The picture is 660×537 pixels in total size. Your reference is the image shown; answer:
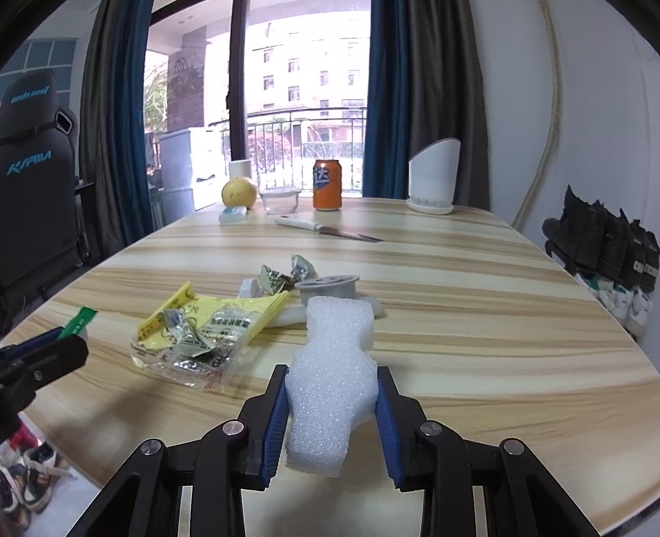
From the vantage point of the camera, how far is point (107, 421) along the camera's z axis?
0.12 m

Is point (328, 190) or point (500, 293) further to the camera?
point (328, 190)

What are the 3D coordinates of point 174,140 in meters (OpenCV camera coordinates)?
(-1.189, -1.024, 1.786)

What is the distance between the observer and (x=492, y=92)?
3.380 feet

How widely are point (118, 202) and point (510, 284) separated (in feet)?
7.10

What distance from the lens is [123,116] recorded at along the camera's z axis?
1308 millimetres

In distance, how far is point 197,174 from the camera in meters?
1.96

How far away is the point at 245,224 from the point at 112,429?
17.65 inches

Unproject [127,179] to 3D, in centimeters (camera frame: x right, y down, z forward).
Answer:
(-136.6, -64.4, 149.3)

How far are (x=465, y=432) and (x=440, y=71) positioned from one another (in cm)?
139.9

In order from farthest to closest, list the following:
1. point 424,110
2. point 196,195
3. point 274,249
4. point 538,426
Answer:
point 196,195
point 424,110
point 274,249
point 538,426

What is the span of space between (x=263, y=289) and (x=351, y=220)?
0.973 feet

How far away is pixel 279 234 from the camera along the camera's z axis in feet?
1.50

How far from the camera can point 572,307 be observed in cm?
23.9

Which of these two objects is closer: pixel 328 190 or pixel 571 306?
pixel 571 306

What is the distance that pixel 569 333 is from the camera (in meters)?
0.20

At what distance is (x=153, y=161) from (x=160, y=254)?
2063 mm

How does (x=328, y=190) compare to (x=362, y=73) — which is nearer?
(x=328, y=190)

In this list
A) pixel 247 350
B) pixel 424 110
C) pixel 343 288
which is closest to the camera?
pixel 247 350

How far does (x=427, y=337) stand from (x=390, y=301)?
0.198ft

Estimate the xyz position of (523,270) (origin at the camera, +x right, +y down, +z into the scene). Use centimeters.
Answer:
(27.0, -0.4, 33.0)

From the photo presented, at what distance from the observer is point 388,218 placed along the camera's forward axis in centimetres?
54.7

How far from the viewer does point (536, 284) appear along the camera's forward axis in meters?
0.29
